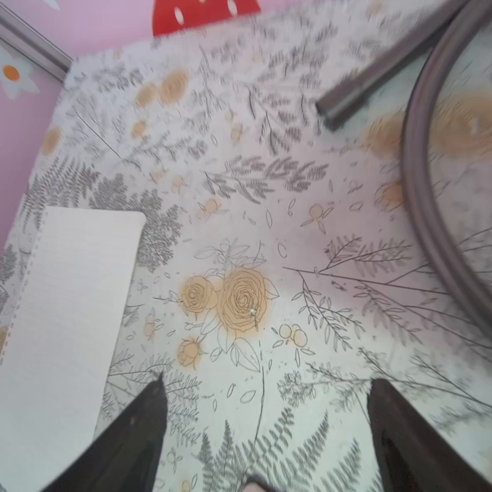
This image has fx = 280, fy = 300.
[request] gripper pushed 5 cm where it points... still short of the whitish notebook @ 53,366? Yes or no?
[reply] yes
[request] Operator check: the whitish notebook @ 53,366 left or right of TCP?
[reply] Relative to the end effector, the whitish notebook @ 53,366 falls on the left.
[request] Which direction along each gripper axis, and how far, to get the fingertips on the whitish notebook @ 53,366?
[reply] Using the gripper's own axes, the move from the fingertips to the whitish notebook @ 53,366 is 20.1 cm to the left, 12.2 cm down and 11.8 cm forward.
